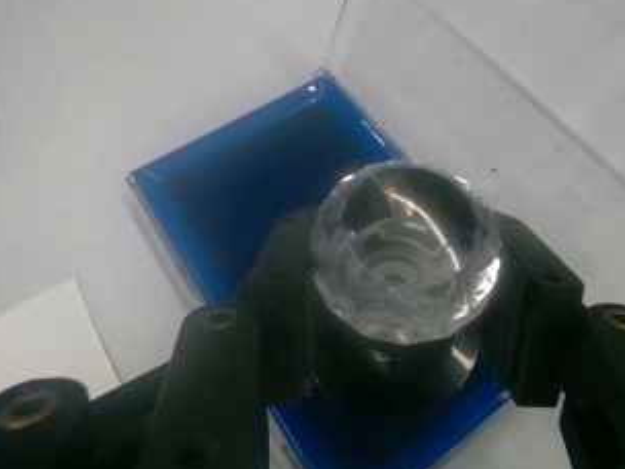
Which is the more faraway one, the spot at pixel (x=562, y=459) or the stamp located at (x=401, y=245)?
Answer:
spot at pixel (x=562, y=459)
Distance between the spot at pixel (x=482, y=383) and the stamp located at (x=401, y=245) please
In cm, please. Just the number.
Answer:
5.6
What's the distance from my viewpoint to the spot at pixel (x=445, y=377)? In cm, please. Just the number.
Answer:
9.7
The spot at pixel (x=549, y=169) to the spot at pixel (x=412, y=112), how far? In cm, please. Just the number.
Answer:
6.2
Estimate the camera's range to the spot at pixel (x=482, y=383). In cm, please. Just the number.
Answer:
11.8
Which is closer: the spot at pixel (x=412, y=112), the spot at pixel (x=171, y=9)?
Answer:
spot at pixel (x=412, y=112)
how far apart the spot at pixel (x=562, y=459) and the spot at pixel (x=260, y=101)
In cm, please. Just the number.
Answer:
17.3
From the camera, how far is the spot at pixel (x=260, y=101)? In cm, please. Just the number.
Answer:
19.6
